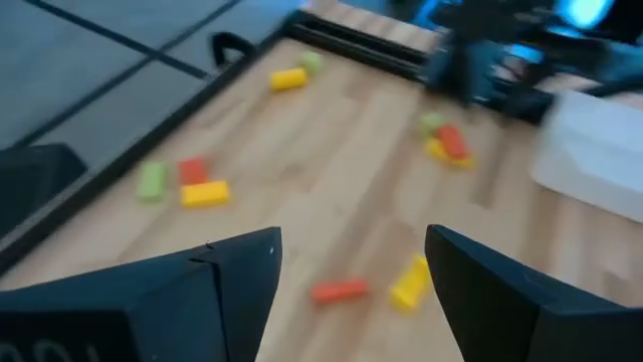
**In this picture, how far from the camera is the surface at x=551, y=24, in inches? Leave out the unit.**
11.2

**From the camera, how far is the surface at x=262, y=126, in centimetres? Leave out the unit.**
54.2

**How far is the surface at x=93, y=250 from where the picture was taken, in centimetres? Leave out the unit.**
40.9

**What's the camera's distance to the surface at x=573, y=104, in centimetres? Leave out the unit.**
47.8

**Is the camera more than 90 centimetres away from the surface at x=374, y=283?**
No.

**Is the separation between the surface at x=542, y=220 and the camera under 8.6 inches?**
No.

